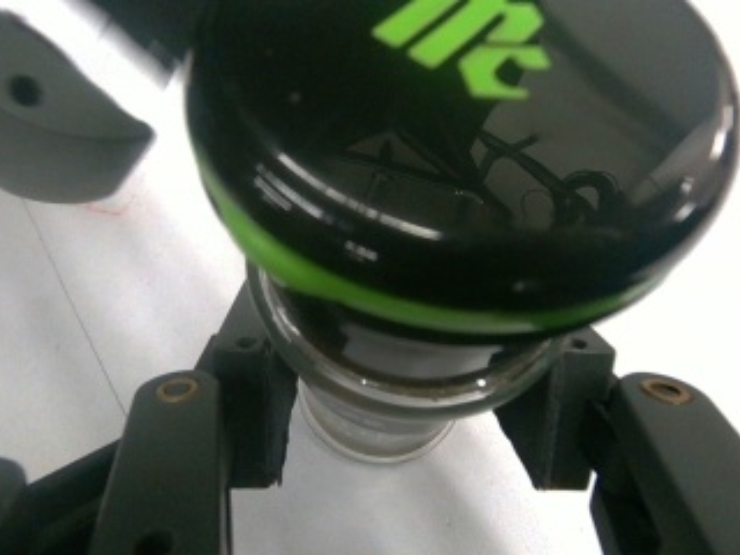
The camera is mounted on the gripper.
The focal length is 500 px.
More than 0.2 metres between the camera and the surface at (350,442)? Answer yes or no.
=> No.
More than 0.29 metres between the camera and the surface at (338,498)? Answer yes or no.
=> No.
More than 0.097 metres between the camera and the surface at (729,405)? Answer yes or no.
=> Yes.
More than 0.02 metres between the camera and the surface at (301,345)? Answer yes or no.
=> Yes.
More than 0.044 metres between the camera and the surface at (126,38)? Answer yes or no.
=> Yes.
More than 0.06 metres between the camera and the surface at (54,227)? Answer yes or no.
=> Yes.
